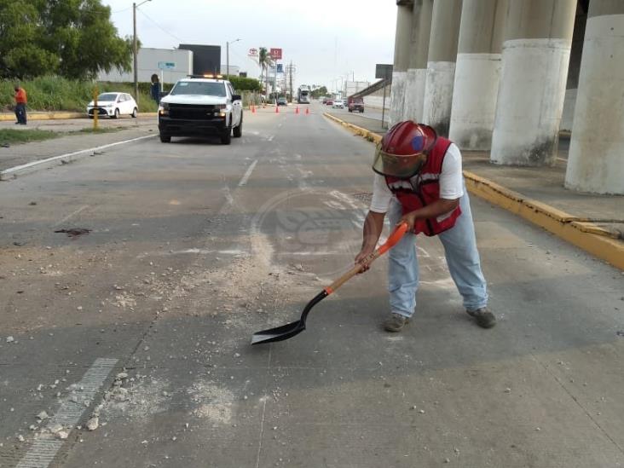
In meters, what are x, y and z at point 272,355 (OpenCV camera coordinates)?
(-0.26, 0.79, 3.88)

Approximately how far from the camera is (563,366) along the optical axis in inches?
150

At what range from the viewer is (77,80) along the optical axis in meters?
40.4

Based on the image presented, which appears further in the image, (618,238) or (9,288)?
(618,238)

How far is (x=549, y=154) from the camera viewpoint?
1301 cm

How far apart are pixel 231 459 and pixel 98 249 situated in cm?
404

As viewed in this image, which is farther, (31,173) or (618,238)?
(31,173)

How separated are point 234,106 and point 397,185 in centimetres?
1636

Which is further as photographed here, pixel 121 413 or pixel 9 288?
pixel 9 288

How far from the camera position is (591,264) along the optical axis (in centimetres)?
621

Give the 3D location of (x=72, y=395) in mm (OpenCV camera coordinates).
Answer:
(-1319, 889, 3285)

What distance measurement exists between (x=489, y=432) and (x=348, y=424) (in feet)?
2.38

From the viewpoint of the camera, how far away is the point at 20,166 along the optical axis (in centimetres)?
1127

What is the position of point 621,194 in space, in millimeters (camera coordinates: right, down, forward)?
(4756, -602, 9141)

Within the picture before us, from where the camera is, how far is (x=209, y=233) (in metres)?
7.08

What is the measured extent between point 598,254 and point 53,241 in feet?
19.4

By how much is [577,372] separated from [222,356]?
2.26m

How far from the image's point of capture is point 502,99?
12.8 m

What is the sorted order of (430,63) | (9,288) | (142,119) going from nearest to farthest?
1. (9,288)
2. (430,63)
3. (142,119)

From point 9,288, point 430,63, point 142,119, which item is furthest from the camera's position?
point 142,119

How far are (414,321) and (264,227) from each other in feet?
11.1

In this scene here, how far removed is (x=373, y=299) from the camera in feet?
16.4

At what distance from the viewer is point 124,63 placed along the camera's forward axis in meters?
43.7
